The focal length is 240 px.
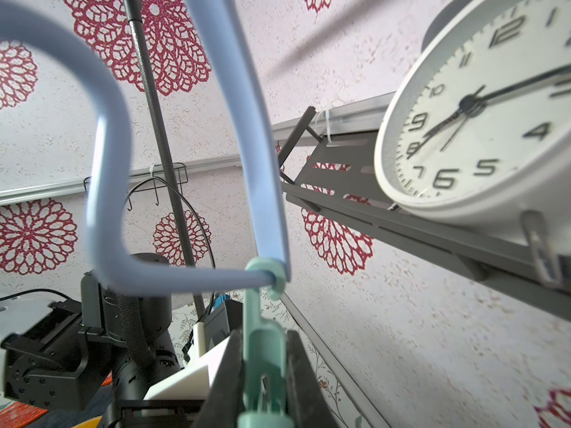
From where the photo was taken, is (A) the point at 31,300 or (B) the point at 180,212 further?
(B) the point at 180,212

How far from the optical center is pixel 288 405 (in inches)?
2.87

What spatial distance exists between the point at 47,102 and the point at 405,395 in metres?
0.903

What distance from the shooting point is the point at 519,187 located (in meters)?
0.084

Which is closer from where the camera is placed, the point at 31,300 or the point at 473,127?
the point at 473,127

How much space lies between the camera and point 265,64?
53.2 cm

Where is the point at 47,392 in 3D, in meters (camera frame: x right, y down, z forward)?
(-0.205, 0.144, 0.190)

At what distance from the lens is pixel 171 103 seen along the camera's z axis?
636mm

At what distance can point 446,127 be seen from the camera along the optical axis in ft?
0.418

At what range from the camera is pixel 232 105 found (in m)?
0.075

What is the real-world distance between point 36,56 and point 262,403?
81.1cm

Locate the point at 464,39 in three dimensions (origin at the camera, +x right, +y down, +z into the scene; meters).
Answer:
(0.092, -0.085, 0.133)

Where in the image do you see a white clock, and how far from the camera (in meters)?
[498, 110], 0.105 meters

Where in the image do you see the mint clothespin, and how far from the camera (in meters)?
[264, 355], 0.077 meters

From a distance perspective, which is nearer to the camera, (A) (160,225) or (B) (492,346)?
(B) (492,346)

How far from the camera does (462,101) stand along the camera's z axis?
0.117m

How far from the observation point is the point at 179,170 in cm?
65.2

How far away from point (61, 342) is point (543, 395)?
417mm

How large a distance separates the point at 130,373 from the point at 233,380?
7.84 inches
